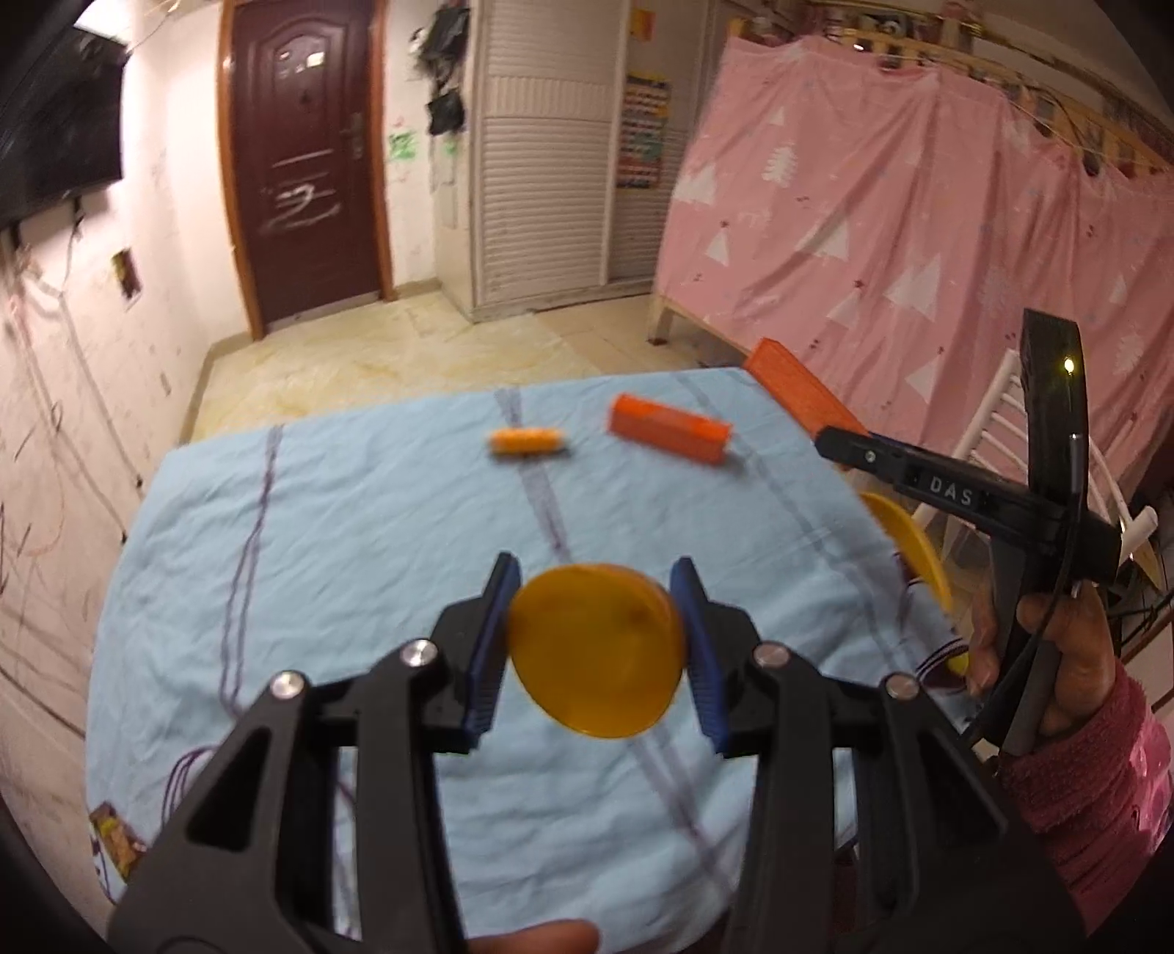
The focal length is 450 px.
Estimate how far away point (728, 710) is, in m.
0.07
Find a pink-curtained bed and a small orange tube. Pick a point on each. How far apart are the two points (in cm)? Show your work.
Pink-curtained bed: pixel (919, 244), depth ≈ 100.5 cm
Small orange tube: pixel (526, 442), depth ≈ 31.4 cm
Gap across the image ≈ 124.7 cm
Depth gap = 100.5 − 31.4 = 69.1 cm
Straight-line distance = √(gap across the image² + depth gap²) = √(124.7² + 69.1²) = 142.6 cm
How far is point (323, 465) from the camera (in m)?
0.29
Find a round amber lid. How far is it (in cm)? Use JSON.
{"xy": [599, 651], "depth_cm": 9.5}
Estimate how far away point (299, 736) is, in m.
0.05
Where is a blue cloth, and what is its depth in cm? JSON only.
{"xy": [332, 530], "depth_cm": 25.0}
